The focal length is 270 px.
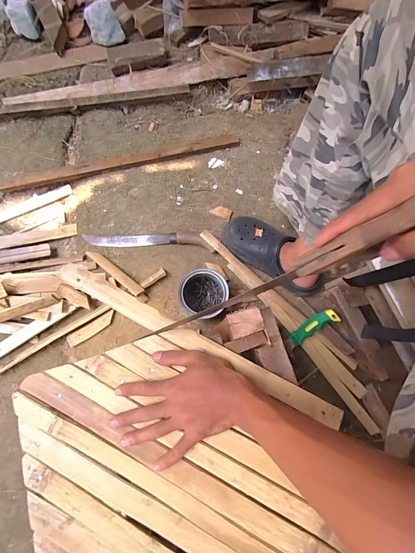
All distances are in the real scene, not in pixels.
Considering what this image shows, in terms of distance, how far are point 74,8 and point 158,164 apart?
601 millimetres

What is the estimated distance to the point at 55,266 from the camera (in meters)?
0.697

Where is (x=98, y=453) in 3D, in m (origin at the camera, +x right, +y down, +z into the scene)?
(-0.144, 0.233, 0.360)

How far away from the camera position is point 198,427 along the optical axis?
1.121 ft

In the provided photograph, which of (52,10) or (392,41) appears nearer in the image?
(392,41)

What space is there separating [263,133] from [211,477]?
855 mm

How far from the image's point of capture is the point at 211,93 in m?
0.856

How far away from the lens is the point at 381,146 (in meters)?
0.389

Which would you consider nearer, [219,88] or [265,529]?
[265,529]

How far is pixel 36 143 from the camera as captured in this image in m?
0.783

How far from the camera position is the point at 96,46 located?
837 mm

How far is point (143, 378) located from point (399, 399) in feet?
1.076

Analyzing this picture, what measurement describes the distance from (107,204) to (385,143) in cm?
64.1

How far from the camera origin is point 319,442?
22.9cm

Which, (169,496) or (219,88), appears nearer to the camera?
(169,496)

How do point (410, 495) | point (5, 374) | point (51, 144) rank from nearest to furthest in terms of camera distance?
point (410, 495)
point (5, 374)
point (51, 144)

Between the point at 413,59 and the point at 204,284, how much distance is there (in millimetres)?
522

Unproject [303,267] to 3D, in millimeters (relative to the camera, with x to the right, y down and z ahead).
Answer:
(89, -8, 252)

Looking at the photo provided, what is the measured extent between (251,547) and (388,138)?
1.858ft

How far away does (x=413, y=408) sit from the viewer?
308 millimetres

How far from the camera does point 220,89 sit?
0.856 m

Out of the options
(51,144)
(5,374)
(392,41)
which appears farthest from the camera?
(51,144)

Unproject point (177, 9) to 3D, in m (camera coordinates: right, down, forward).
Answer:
(-0.089, -0.792, 0.808)
